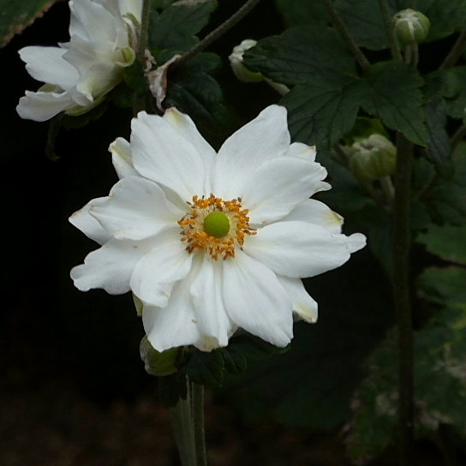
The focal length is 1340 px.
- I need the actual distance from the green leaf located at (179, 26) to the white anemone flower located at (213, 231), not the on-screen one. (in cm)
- approx. 7.5 centimeters
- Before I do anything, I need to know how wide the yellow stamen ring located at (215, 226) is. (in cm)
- approx. 1.9 centimeters
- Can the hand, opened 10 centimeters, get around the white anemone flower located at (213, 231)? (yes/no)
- yes
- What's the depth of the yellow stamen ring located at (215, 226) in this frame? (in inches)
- approx. 13.2 inches
